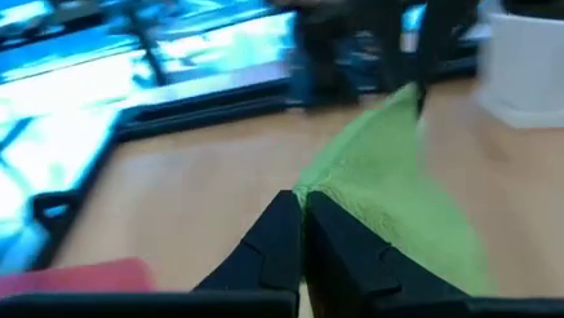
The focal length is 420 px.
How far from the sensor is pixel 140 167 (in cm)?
62.6

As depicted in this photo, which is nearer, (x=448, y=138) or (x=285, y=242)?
(x=285, y=242)

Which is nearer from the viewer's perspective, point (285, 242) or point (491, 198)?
point (285, 242)

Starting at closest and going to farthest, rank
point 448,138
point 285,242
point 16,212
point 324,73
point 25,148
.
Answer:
1. point 285,242
2. point 448,138
3. point 324,73
4. point 16,212
5. point 25,148

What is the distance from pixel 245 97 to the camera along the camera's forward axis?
27.04 inches

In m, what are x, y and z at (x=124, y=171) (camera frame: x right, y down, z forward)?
(-0.241, 0.018, 0.628)

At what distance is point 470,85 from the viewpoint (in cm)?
58.3

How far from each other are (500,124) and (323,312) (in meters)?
0.50

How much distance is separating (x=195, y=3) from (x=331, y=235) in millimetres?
3048

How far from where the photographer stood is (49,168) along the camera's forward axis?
7.717 ft

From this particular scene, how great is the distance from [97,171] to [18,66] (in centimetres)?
335.8

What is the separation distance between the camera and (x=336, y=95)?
2.018 ft

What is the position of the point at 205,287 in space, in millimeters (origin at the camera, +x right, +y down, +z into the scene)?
(-11, 18, 61)

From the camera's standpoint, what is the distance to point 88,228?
1.793ft

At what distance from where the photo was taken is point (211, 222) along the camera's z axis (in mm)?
499

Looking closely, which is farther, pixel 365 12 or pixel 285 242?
pixel 365 12

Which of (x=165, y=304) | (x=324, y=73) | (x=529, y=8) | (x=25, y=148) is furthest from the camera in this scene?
(x=25, y=148)

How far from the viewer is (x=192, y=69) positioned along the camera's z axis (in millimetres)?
2812

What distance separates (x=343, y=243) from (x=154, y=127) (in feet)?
2.13

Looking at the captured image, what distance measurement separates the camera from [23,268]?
48.9 centimetres

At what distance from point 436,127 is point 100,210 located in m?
0.46

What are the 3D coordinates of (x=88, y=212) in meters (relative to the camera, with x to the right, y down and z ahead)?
(-0.270, 0.075, 0.574)

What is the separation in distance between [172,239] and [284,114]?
256 mm
